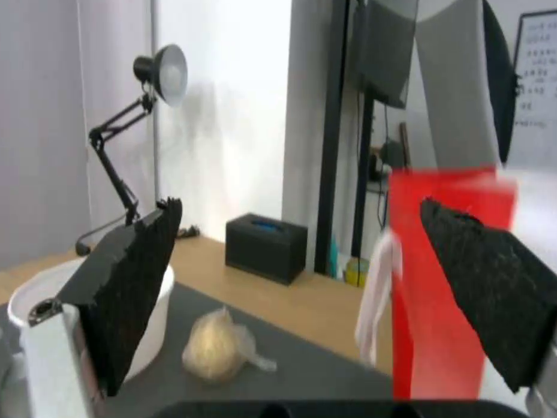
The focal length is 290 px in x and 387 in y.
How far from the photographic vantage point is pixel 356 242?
149.2cm

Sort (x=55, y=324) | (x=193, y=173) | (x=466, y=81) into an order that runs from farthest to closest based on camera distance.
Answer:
(x=466, y=81) > (x=193, y=173) > (x=55, y=324)

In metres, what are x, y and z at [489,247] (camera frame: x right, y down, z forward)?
(0.065, 0.009, 0.089)

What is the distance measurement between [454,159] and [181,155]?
152.1 centimetres

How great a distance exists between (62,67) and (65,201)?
392 mm

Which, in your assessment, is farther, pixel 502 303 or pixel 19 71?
pixel 19 71

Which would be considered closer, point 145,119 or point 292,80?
point 292,80

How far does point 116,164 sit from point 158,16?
44.9cm

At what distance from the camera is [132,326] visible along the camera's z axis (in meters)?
0.087

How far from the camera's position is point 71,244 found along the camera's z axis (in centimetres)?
121.0

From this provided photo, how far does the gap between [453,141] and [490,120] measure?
12.59 inches

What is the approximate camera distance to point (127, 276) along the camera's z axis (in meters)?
0.086

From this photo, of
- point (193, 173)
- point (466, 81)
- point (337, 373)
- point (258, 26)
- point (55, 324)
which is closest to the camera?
point (55, 324)

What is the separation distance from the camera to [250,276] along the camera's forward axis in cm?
79.3

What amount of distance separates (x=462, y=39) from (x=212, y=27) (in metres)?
1.141

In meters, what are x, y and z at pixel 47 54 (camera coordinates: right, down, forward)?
(-0.849, -0.426, 1.072)

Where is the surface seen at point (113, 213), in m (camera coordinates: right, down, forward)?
(-0.688, 0.013, 1.220)

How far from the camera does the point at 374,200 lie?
1895 millimetres

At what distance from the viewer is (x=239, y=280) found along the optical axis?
77.0cm

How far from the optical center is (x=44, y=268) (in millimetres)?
744

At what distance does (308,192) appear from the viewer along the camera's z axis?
3.385 ft

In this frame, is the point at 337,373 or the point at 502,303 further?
the point at 337,373

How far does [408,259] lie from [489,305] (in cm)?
15.0
